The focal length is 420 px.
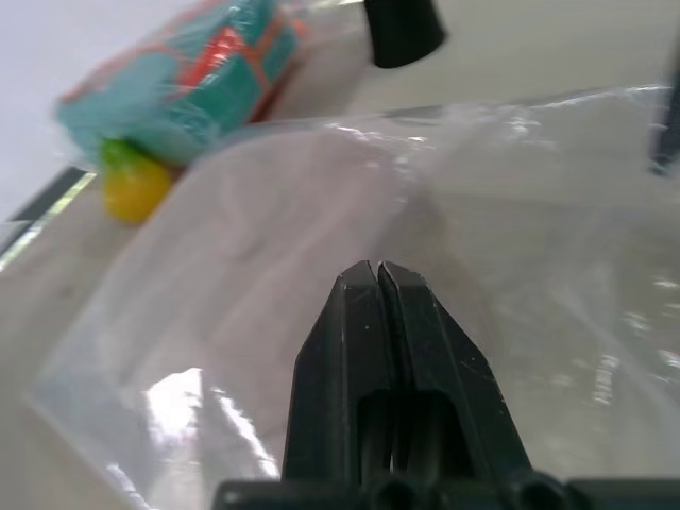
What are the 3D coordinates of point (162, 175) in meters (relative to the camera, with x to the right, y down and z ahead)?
(-0.162, -0.074, 0.380)

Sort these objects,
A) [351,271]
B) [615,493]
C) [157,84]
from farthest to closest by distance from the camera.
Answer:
[157,84] → [351,271] → [615,493]

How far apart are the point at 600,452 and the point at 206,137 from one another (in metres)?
0.33

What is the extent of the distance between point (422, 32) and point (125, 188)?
0.965 feet

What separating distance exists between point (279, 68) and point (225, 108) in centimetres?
10.1

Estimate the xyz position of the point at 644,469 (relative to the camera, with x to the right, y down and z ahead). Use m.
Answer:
(0.091, 0.064, 0.127)

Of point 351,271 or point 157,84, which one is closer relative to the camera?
point 351,271

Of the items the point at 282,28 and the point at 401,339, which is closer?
the point at 401,339

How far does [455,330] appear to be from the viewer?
0.07m

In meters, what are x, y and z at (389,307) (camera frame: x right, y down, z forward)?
(0.008, 0.009, 0.075)

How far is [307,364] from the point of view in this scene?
0.07 m

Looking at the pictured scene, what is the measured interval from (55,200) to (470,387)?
0.58 meters

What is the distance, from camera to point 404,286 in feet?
0.25

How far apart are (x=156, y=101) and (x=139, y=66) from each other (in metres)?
0.06

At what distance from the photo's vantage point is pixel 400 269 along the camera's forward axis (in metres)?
0.09

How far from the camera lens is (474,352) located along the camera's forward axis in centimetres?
6.8

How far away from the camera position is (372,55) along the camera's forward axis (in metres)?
0.41

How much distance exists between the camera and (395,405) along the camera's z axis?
6.2 cm

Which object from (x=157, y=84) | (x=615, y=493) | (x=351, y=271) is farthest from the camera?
(x=157, y=84)

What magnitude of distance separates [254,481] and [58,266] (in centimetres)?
37.7

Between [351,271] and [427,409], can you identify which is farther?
[351,271]

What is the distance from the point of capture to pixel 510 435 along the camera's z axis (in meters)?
0.06

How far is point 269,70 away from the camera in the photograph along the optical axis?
1.348ft
